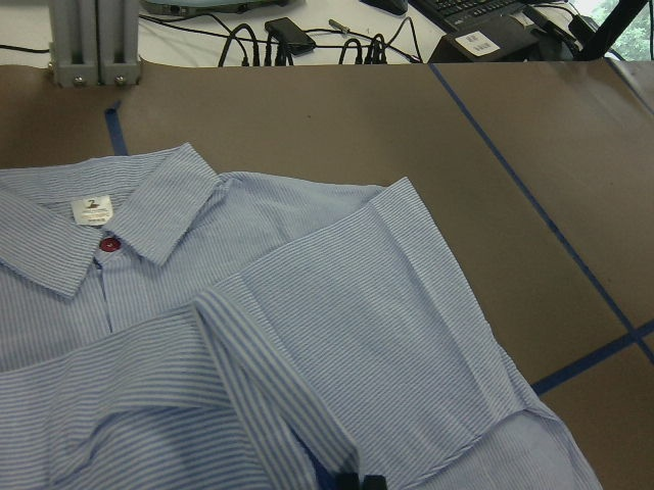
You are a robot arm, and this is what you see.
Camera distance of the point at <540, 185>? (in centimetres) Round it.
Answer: Approximately 54 cm
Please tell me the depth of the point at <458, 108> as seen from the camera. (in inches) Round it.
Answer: Approximately 23 in
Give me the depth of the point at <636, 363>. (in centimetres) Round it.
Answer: Approximately 43 cm
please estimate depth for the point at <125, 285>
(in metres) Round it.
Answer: Approximately 0.32 m
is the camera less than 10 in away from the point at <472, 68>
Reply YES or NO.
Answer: NO
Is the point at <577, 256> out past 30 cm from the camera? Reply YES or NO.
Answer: YES
